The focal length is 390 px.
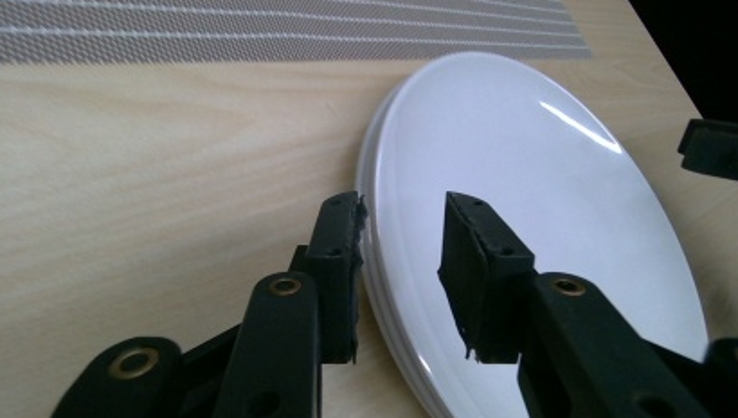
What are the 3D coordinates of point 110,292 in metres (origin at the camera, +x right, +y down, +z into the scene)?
(-0.075, 0.024, 0.113)

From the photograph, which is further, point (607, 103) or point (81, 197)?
point (607, 103)

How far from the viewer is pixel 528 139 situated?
0.698 feet

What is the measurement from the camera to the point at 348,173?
169mm

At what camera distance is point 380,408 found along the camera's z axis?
139 millimetres

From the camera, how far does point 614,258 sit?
0.708 feet

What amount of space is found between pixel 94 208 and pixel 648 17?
1.997 feet

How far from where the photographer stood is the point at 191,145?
0.460 feet

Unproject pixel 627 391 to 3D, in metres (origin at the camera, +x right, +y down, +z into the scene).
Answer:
(0.033, 0.023, 0.049)

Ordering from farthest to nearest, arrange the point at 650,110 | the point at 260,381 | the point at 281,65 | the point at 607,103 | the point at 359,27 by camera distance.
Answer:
1. the point at 650,110
2. the point at 607,103
3. the point at 359,27
4. the point at 281,65
5. the point at 260,381

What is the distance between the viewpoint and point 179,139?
0.455 ft

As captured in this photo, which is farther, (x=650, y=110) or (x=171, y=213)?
(x=650, y=110)

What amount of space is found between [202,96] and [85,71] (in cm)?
3.7

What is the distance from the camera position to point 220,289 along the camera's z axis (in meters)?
0.13

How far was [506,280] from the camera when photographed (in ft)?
0.25

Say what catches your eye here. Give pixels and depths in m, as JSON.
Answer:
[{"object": "plate", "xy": [530, 172], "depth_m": 0.211}]

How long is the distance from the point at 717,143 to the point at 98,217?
29.1 cm

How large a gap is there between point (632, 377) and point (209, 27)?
17.8cm
